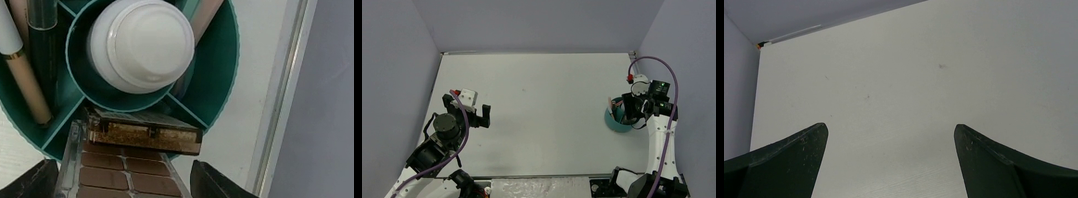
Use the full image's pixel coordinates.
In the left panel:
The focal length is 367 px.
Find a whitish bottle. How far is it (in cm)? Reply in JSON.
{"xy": [139, 42], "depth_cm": 13.1}
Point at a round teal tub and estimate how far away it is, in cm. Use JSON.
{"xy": [224, 72], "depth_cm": 23.2}
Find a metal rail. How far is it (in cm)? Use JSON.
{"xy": [289, 81], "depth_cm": 34.8}
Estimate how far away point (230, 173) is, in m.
0.34
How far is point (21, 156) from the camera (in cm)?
30.5
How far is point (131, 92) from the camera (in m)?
0.16
